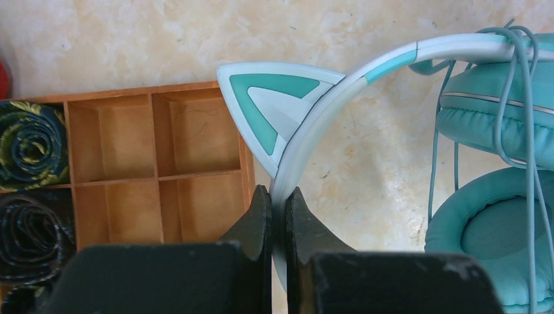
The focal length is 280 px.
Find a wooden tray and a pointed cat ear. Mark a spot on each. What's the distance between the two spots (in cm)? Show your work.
Wooden tray: at (162, 167), depth ~ 28.2 cm
Pointed cat ear: at (272, 91), depth ~ 11.5 cm
Offset in the image plane ~ 12.1 cm
Depth offset = 28.2 - 11.5 = 16.7 cm
Distance = sqrt(offset in the image plane**2 + depth offset**2) = sqrt(12.1**2 + 16.7**2) = 20.6 cm
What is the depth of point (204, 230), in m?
0.314
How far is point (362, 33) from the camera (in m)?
0.312
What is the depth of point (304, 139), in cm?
11.7
